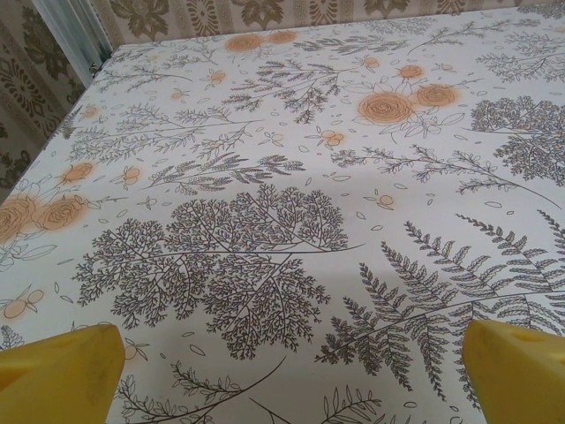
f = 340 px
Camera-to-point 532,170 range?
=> 20.6 centimeters.
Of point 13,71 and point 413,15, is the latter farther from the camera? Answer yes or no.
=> Yes.
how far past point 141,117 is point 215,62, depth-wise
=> 4.7 centimeters.
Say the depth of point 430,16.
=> 35.1 centimeters.
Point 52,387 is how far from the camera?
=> 6.8 centimeters.
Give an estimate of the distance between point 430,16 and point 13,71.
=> 41.8 centimeters.
